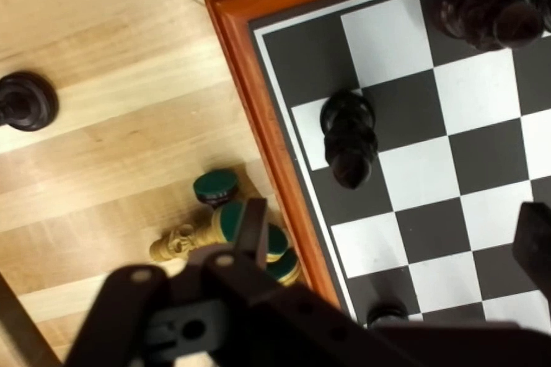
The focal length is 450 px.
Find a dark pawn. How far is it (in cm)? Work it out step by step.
Location: (349, 153)
Opposite edges: (324, 142), (376, 137)
Size in pixels = sqrt((376 - 324)**2 + (142 - 137)**2) = 52 px
Physical size ~ 2.3 cm
Depth = focal length * physical size / size in pixels = 450 * 2.3 / 52 = 19.9 cm
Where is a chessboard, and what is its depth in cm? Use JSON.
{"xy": [496, 118], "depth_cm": 24.8}
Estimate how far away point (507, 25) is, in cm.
15.8
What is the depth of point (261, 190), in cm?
29.4
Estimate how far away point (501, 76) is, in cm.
24.0
